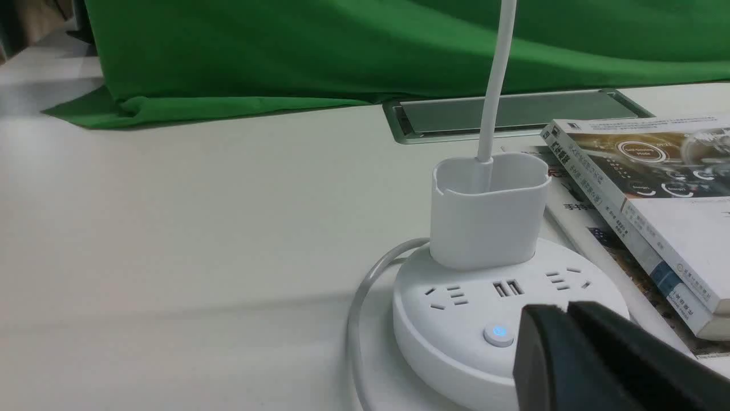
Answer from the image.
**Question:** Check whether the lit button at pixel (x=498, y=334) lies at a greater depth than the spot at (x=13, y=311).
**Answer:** no

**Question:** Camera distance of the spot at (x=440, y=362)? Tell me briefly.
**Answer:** Looking through the camera, the spot at (x=440, y=362) is about 273 mm away.

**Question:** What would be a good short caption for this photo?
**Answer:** Round power strip on a white table

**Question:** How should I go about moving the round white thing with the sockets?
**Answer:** Unplug its cord from the power supply first, then lift it by its round base rather than by a cable.

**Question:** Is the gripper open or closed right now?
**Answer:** It's hard to tell, because only a dark part that may be the gripper shows at the bottom right edge.

